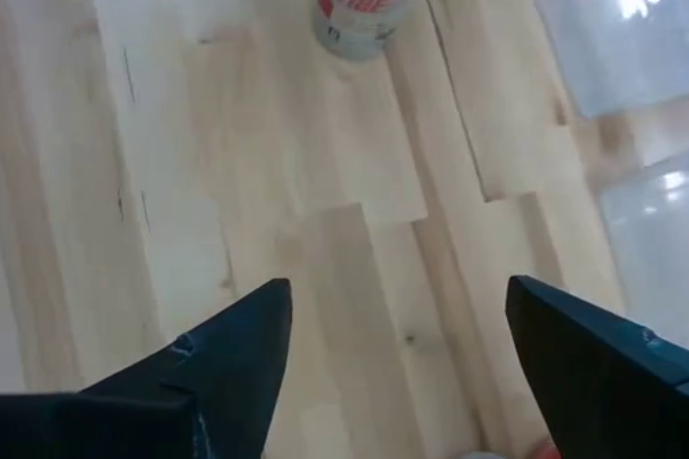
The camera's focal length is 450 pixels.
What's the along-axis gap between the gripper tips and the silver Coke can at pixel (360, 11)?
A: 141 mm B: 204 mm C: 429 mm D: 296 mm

B

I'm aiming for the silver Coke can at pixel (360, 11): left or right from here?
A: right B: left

B

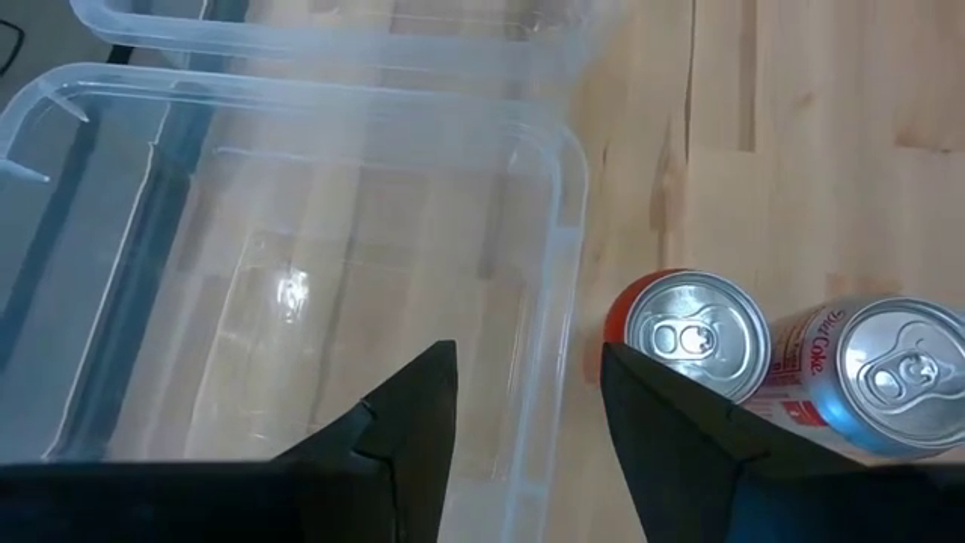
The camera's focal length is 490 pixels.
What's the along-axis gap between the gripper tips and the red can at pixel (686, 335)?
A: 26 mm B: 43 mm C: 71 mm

C

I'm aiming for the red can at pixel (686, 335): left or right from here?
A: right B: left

A

